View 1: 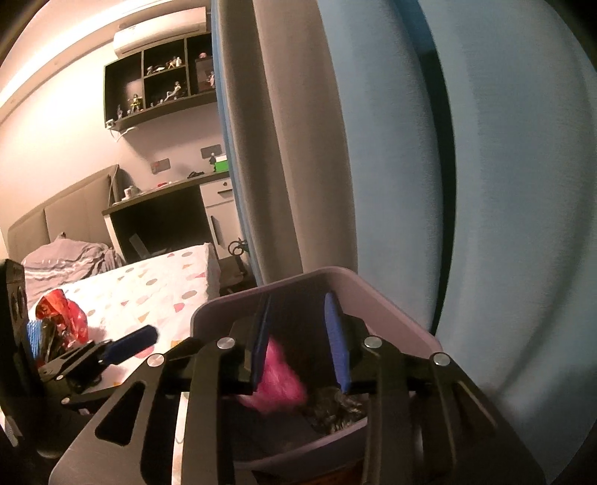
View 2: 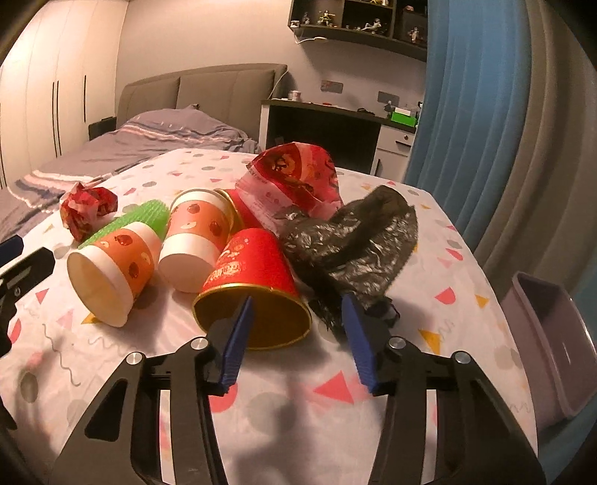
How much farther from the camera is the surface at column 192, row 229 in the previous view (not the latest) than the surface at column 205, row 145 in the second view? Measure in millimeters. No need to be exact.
307 mm
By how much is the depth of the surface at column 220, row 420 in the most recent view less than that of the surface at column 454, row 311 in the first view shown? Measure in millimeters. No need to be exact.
43 mm
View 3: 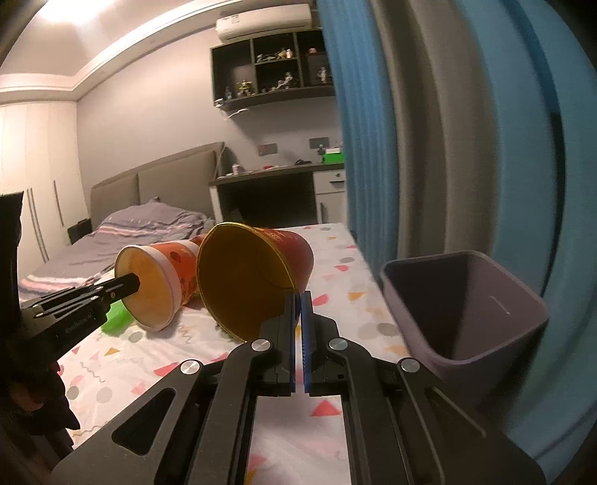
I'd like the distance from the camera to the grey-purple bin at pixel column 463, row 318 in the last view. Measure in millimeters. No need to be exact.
387 mm
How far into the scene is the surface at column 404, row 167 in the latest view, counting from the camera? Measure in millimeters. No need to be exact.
471 mm
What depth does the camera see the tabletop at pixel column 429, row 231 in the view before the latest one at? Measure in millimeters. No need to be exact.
357 mm
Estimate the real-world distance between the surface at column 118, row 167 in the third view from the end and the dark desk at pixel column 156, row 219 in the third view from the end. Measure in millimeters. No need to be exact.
652 mm
